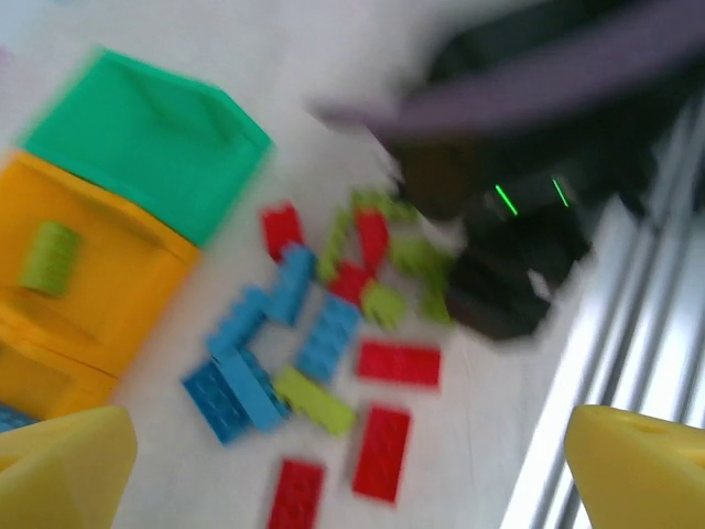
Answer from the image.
How long does the lime green plastic brick at (55, 245) measure from end to end?
(A) 1.4 inches (B) 2.5 inches

B

Quick check: width of the blue brick at (334, 330)?
(A) 1.2 inches (B) 1.8 inches (C) 2.6 inches (D) 0.8 inches

A

What's your best estimate of how long the green plastic bin at (158, 137) is?
(A) 14.3 inches (B) 5.0 inches (C) 7.1 inches (D) 10.1 inches

C

Please, the length of the blue brick at (334, 330)?
(A) 2.6 inches (B) 4.0 inches

A

